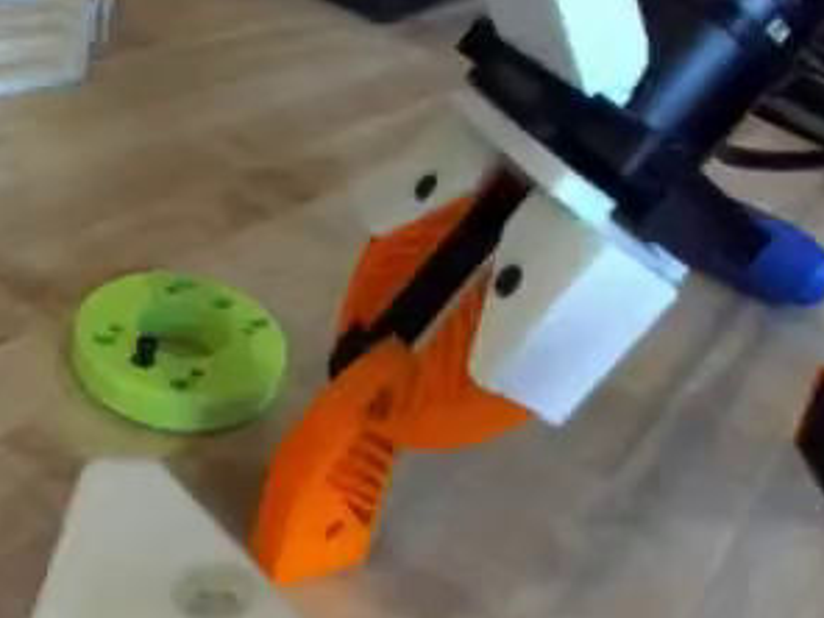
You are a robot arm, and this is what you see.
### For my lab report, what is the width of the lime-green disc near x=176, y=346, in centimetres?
~8.8 cm

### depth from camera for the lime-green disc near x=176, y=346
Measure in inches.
~17.5 in

